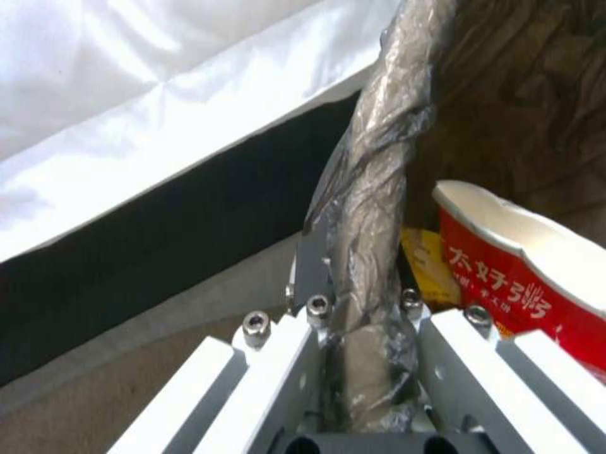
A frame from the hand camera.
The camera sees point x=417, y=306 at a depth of 10 cm.
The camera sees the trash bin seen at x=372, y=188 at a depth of 10 cm.
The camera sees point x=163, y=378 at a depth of 50 cm.
